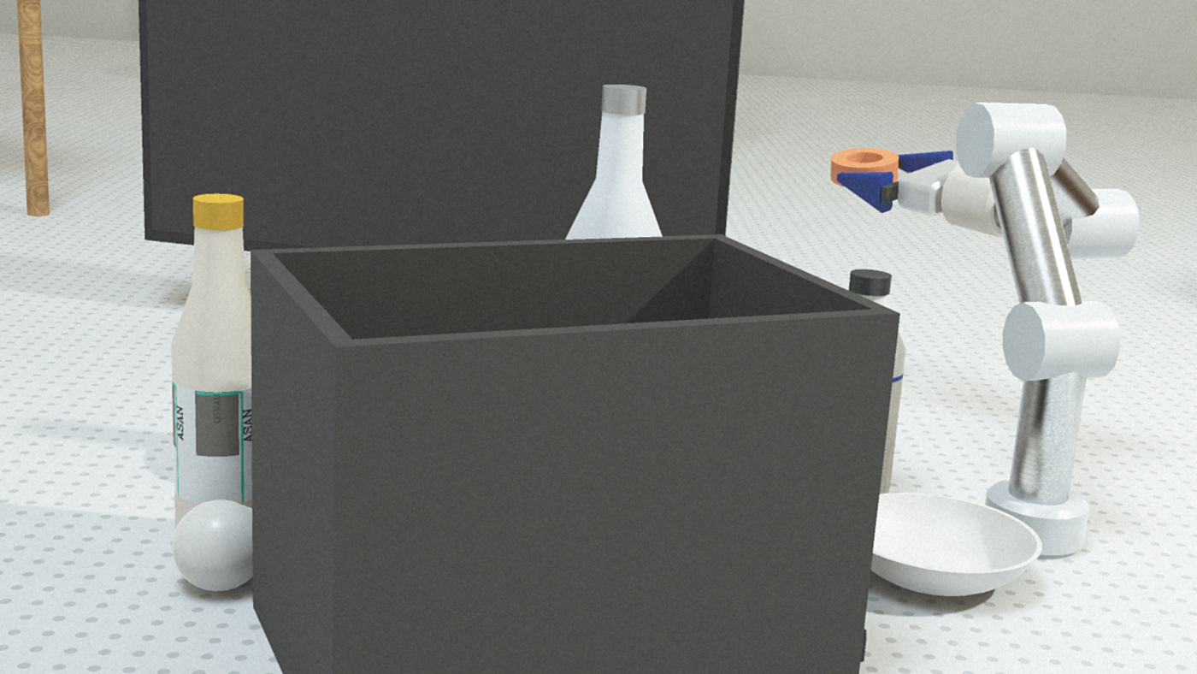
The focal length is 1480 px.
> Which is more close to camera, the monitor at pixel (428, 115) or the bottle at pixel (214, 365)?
bottle
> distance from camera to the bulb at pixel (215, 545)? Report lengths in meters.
0.88
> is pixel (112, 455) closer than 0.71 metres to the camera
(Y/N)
N
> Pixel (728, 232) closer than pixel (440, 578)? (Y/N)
N
